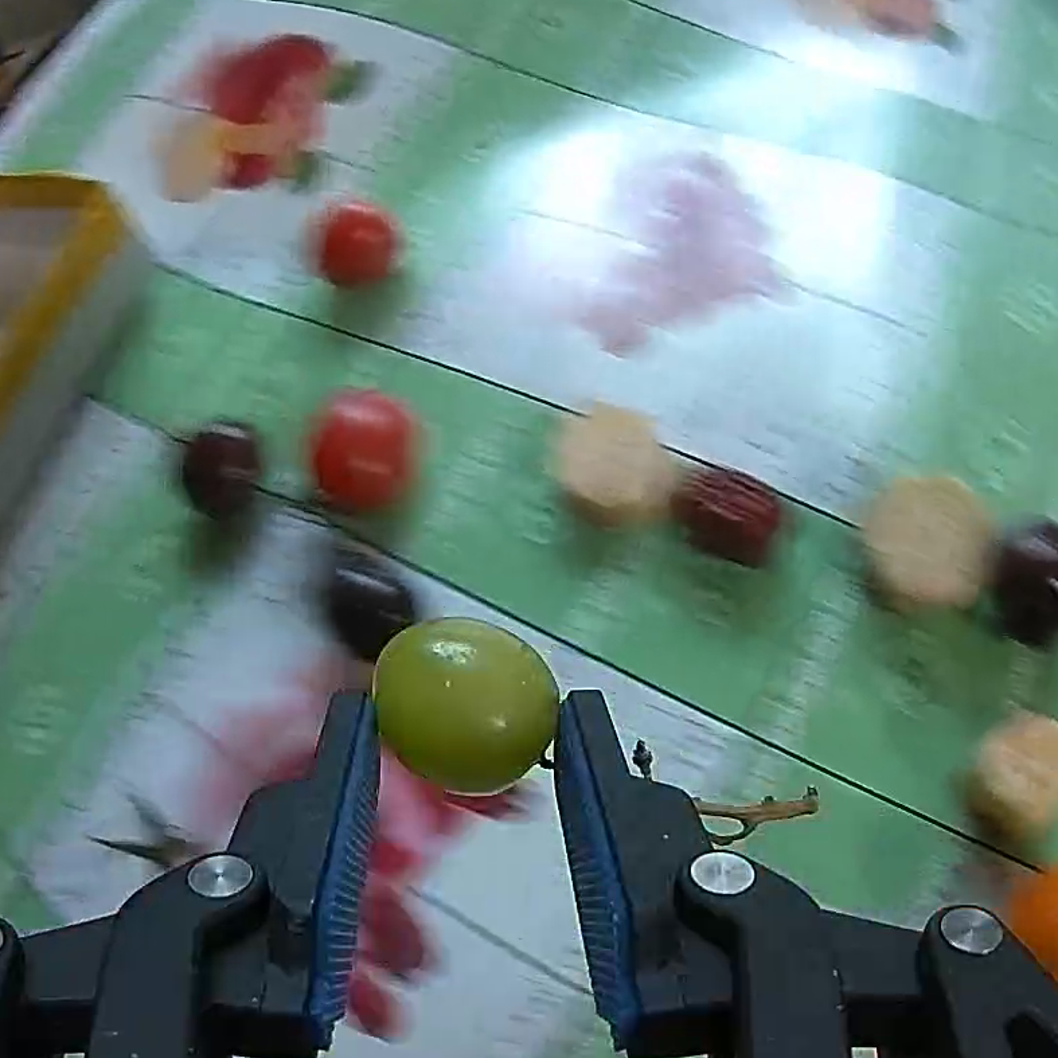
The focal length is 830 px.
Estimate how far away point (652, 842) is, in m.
0.09
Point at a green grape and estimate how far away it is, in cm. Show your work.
Position in the image: (461, 690)
Endpoints: (420, 774), (505, 632)
Apparent size = √((505 - 420)² + (774 - 632)²) = 165 px
Real size ≈ 2.4 cm
Depth = focal length × real size / apparent size = 830 × 2.4 / 165 = 12.1 cm
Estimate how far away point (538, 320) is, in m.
0.24
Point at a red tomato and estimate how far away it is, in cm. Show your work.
Position in the image: (364, 441)
Endpoints: (364, 390), (364, 510)
Apparent size = 510 - 390 = 120 px
Real size ≈ 3.1 cm
Depth = focal length × real size / apparent size = 830 × 3.1 / 120 = 21.4 cm
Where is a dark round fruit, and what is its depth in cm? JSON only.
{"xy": [1037, 581], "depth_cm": 14.9}
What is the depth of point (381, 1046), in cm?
15.7
